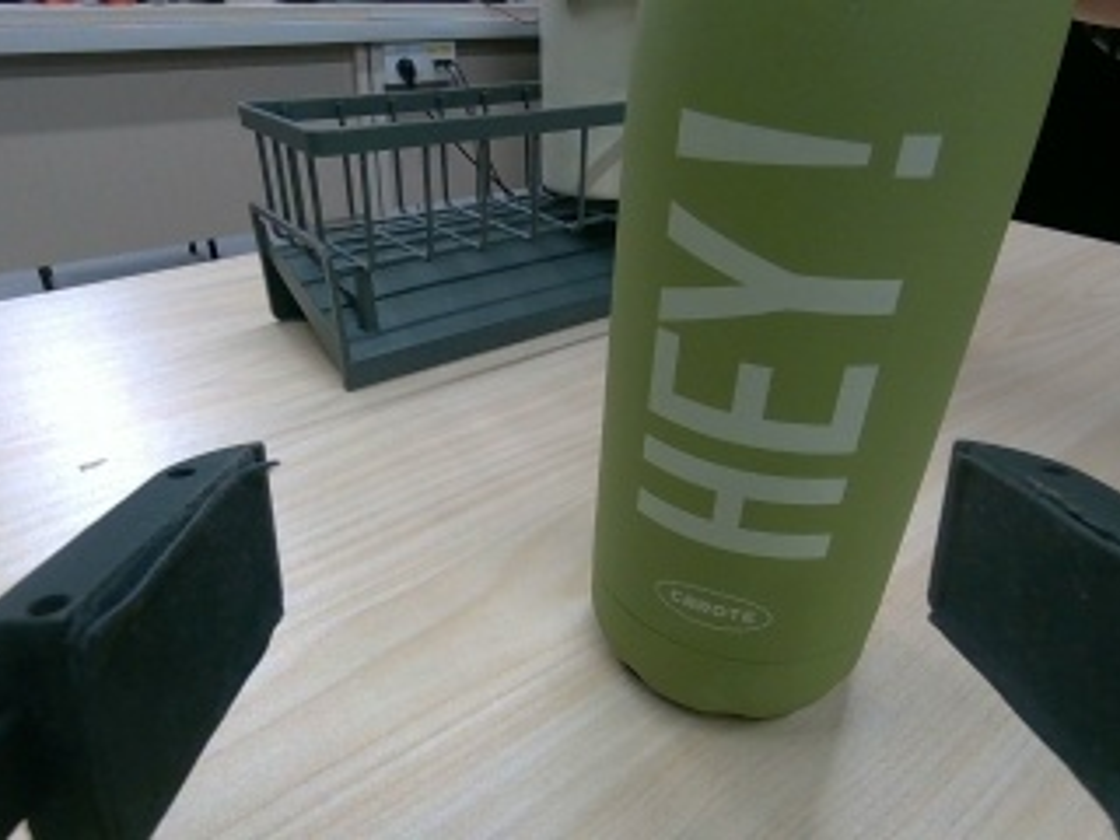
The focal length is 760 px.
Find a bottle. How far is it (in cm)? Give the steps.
Position in the image: (803, 351)
Edges: (612, 334), (957, 364)
Apparent size = √((957 − 612)² + (364 − 334)²) = 346 px
Physical size ≈ 6.2 cm
Distance from the camera = focal length × physical size ÷ apparent size = 760 × 6.2 ÷ 346 = 13.6 cm
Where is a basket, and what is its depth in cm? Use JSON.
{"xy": [418, 264], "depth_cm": 36.6}
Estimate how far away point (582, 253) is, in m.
0.406
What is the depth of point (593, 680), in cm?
18.8
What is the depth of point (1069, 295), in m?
0.438
